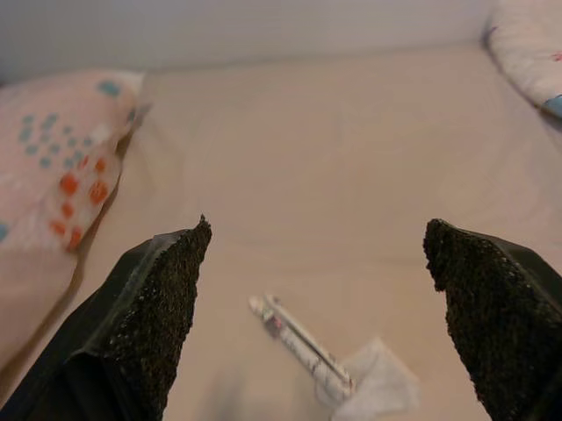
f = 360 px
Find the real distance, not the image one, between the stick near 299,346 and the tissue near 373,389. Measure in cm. ~8.4 cm
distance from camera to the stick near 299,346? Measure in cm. ~37.9 cm
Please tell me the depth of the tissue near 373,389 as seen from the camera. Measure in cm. ~33.5 cm
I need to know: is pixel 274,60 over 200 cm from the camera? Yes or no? no
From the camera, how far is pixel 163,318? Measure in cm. ~7.6 cm
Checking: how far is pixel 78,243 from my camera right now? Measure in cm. ~49.0 cm
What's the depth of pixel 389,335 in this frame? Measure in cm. ~37.3 cm
